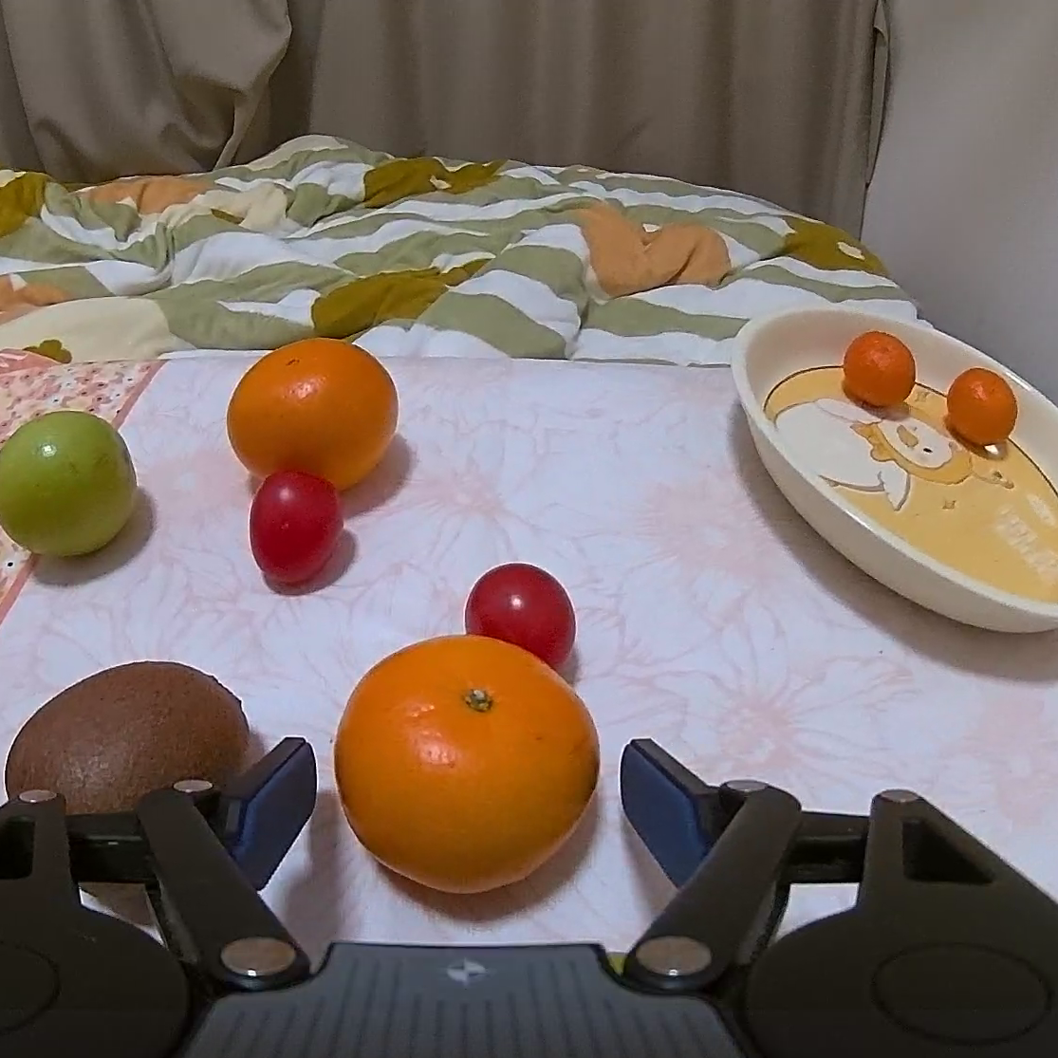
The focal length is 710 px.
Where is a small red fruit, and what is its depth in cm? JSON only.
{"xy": [519, 605], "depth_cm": 18.1}
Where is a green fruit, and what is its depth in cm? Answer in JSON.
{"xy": [61, 481], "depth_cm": 20.1}
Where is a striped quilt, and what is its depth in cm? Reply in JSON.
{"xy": [329, 237], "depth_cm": 86.0}
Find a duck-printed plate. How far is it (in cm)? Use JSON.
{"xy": [1014, 537], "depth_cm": 23.1}
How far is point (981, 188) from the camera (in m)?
0.716
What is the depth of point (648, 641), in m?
0.206
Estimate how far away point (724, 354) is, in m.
0.679
